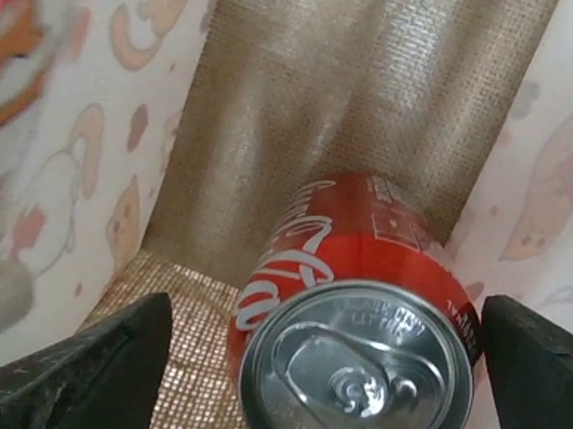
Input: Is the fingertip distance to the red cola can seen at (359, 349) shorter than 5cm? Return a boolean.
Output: true
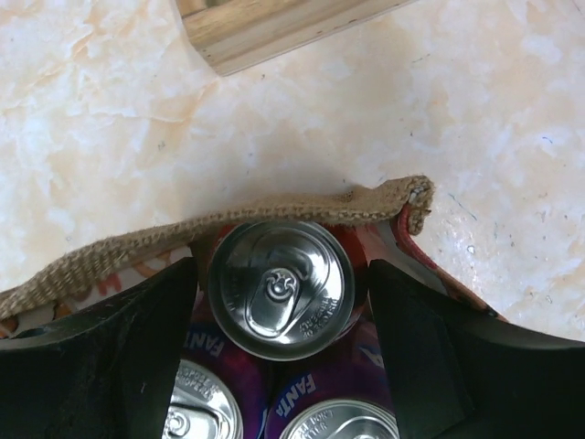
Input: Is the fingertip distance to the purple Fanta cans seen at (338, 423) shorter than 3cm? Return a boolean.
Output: false
